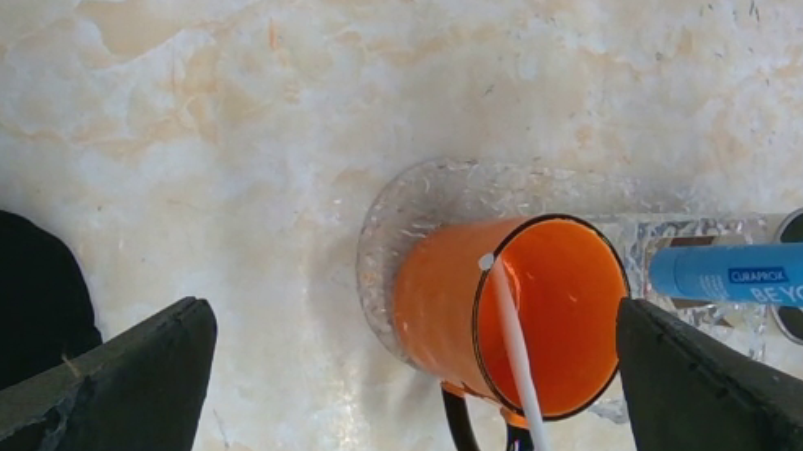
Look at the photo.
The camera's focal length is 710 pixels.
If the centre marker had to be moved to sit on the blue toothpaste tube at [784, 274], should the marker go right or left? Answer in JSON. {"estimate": "right"}
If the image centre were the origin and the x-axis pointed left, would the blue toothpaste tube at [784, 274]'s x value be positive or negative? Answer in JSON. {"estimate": "negative"}
